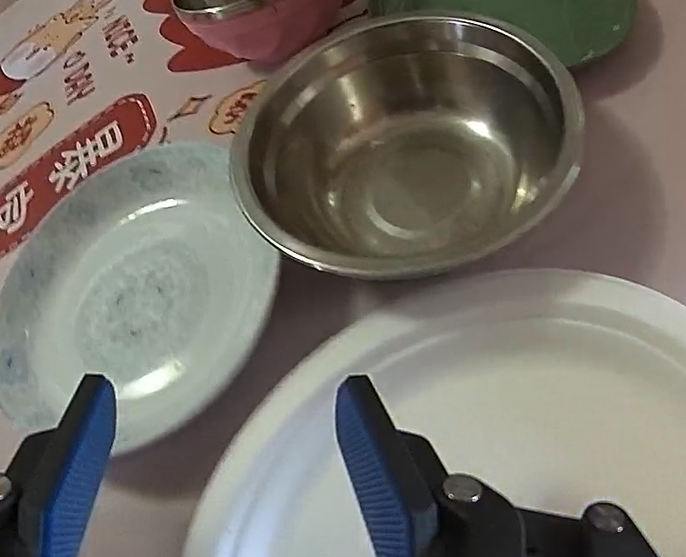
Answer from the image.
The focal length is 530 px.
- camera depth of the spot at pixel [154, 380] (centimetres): 23
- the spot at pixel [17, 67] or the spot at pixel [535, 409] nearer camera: spot at pixel [535, 409]
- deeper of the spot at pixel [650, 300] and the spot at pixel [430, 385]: spot at pixel [430, 385]
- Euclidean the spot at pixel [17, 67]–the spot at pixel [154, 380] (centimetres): 53
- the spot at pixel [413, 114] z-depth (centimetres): 26
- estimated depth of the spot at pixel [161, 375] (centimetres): 23
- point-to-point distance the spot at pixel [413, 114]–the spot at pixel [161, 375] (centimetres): 18
